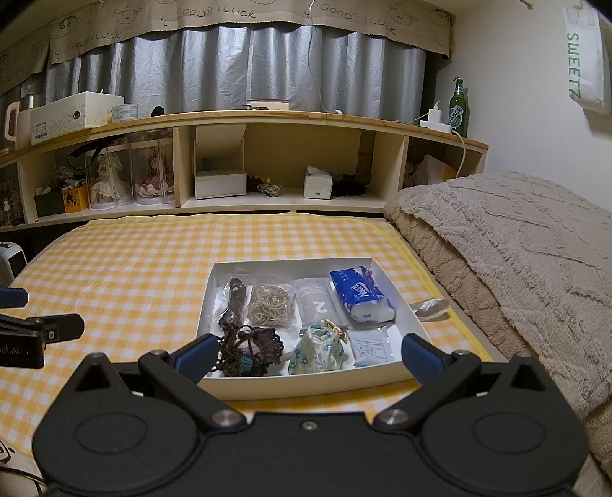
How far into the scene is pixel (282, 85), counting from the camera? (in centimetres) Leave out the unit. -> 92.2
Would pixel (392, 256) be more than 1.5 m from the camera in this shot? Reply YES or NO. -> NO
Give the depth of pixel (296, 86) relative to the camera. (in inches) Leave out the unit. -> 36.9
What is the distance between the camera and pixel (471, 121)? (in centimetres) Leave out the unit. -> 90.0
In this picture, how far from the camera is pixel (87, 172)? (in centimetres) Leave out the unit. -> 71.9
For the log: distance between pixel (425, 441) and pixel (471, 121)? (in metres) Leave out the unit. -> 1.213
